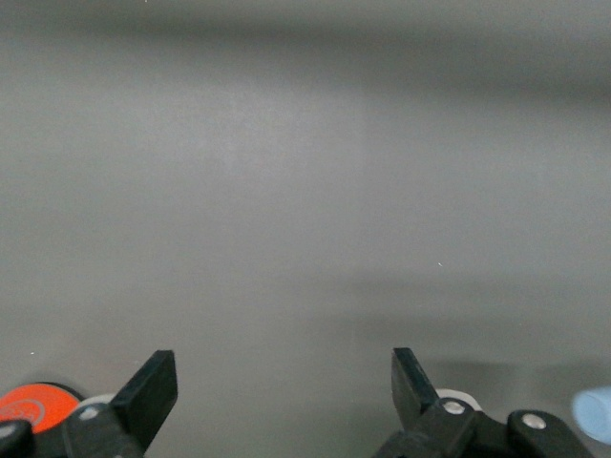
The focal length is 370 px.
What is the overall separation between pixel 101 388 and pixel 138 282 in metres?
0.213

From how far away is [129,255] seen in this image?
624 millimetres

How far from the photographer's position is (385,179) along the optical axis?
1.957 ft

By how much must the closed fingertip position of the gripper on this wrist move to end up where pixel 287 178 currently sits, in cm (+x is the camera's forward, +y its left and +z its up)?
(43.6, 2.3, 15.0)

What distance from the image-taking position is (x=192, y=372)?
65.0 cm

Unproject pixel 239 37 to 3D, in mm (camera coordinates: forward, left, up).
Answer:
(575, 108, 306)

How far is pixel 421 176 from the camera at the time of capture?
0.595 meters

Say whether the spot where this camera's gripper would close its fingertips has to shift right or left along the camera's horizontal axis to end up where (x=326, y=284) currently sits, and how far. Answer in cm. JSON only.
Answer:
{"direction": "right", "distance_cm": 4.1}

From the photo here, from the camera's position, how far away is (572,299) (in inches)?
24.18

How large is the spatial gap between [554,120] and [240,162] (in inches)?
19.79

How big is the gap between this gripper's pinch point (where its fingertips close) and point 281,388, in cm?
53.0

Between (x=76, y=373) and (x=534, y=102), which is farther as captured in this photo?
(x=76, y=373)

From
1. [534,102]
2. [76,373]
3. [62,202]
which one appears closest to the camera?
[534,102]

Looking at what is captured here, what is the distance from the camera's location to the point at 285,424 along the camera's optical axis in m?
0.658

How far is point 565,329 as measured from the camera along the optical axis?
621mm

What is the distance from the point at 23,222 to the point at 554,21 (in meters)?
0.912

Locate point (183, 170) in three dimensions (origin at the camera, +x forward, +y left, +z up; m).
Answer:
(0.603, 0.203, 0.103)

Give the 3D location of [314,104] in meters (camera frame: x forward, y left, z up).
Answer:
(0.585, -0.010, 0.204)

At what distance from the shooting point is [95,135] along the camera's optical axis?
1.964ft

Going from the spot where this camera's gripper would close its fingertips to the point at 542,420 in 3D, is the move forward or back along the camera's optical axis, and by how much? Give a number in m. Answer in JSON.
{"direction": "back", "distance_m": 0.069}

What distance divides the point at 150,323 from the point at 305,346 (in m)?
0.271

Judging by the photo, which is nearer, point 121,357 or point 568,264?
point 568,264

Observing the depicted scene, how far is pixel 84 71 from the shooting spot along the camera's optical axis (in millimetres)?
585

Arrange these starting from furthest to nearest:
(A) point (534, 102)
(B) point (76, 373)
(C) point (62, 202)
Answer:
(B) point (76, 373)
(C) point (62, 202)
(A) point (534, 102)

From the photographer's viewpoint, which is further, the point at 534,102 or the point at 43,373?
the point at 43,373

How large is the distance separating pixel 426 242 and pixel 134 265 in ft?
1.614

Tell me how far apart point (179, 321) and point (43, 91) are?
0.434m
